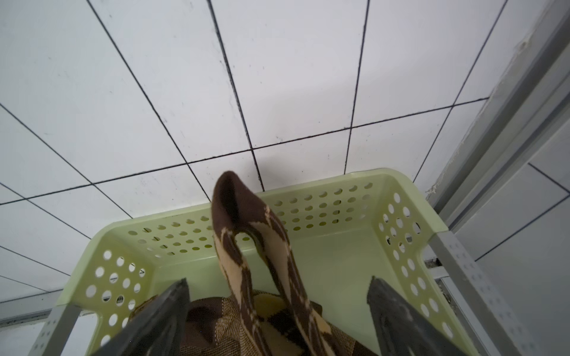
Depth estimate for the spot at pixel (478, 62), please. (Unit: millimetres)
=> 139
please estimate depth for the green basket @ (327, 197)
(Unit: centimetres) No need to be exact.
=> 20
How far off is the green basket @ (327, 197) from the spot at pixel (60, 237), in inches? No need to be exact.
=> 11
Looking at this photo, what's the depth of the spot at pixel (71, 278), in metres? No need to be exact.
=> 0.17
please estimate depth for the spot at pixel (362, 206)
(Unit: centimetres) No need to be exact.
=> 21
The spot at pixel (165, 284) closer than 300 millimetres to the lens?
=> yep
